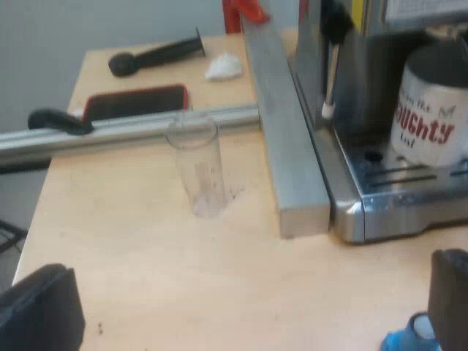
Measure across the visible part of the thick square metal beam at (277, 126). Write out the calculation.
Actual span: about 5.0 cm
Edges: (262, 129), (305, 121)
Span in pixels = sqrt((305 - 262)^2 + (129 - 121)^2) = 44 px
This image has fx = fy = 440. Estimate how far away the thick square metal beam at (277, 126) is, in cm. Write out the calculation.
Depth = focal length * actual span / span in pixels = 440 * 5.0 / 44 = 50.0 cm
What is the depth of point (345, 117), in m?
0.496
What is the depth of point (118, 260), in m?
0.466
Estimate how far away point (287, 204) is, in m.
0.435
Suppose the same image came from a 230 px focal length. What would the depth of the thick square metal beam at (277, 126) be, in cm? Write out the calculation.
Depth = focal length * actual span / span in pixels = 230 * 5.0 / 44 = 26.1 cm
